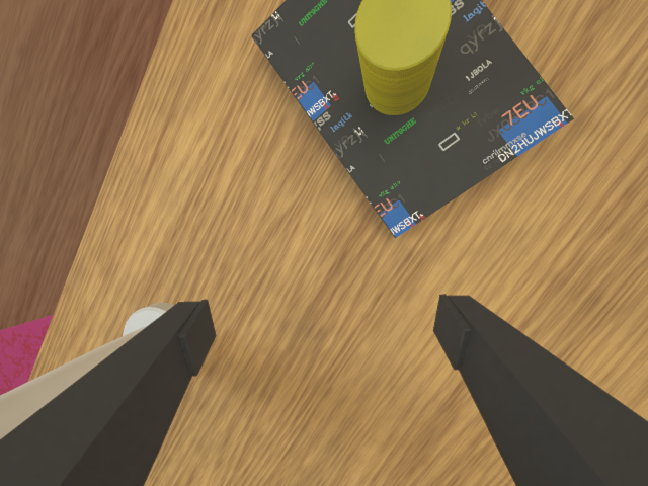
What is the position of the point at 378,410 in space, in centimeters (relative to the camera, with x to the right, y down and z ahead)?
(5.5, 16.9, 27.8)

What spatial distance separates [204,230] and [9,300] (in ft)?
1.952

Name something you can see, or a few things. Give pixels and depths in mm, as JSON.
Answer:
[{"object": "book", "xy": [431, 139], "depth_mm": 220}, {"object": "cylinder", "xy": [400, 50], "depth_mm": 153}]

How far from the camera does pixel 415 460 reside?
0.900ft

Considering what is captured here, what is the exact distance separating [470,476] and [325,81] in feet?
1.272

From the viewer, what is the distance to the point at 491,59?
0.677 feet

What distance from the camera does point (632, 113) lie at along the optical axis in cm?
21.1

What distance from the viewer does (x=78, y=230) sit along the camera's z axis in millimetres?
617

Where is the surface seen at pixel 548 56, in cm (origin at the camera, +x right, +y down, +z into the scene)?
(17.9, -14.9, 21.9)

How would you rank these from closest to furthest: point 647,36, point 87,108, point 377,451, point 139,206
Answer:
point 647,36, point 377,451, point 139,206, point 87,108

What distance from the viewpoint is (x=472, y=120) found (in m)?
0.213

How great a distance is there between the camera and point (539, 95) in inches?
7.94

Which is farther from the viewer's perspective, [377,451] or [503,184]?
[377,451]

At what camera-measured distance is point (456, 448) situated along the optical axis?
0.867 ft

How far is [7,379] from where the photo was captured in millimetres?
1496

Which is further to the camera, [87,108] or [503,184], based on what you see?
[87,108]

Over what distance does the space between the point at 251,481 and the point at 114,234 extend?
0.334 m

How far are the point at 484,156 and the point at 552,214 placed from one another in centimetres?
8.0
